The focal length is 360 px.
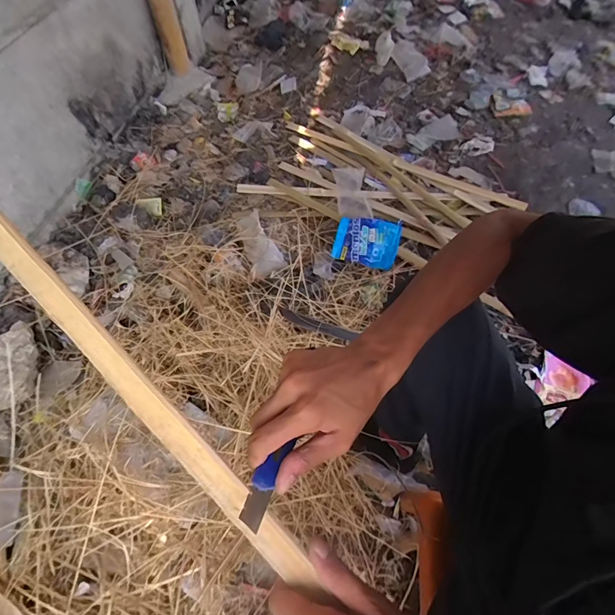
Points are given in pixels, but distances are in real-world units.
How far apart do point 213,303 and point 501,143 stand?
111.9 centimetres

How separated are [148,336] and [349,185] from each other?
0.779 metres

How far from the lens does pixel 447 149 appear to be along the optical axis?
4.191 ft

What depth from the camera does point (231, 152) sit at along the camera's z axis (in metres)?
1.380

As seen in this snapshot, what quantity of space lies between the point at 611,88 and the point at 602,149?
41.8cm

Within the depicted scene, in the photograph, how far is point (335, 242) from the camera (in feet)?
3.646

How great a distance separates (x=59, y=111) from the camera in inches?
44.67

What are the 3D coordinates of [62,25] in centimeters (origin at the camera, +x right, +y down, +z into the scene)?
(-72.7, -83.4, 107.5)

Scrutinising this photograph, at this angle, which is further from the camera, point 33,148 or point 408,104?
point 408,104

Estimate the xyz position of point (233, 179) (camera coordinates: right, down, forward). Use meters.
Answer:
(-0.266, -0.460, 1.299)

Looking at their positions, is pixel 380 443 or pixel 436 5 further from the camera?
pixel 436 5

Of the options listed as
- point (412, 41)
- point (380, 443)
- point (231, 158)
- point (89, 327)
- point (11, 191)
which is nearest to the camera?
point (89, 327)

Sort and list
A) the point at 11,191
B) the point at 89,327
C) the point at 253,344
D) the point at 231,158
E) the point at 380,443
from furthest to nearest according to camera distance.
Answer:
the point at 231,158 → the point at 11,191 → the point at 253,344 → the point at 380,443 → the point at 89,327

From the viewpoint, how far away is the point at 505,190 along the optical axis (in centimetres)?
117.3

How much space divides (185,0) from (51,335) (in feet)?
4.999

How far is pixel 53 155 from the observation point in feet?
3.726

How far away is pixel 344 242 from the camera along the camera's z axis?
3.592ft

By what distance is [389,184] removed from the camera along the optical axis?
121.8 centimetres

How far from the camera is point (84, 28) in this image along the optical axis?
116.1 centimetres

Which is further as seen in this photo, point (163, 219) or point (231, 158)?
point (231, 158)

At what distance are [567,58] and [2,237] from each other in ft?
6.719

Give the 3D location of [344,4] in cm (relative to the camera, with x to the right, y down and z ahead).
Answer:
(17.7, -143.0, 171.2)

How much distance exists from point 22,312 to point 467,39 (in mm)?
1953
